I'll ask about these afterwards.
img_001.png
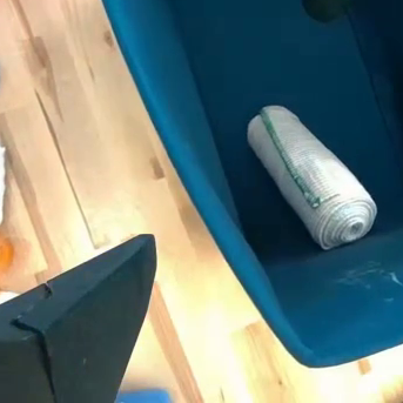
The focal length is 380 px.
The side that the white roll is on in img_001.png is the right.
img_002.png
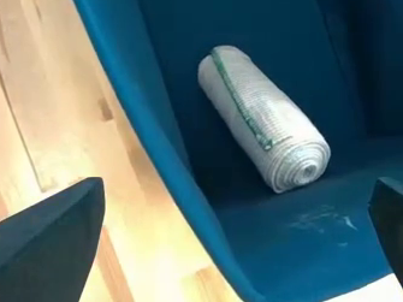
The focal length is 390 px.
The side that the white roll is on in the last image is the right.
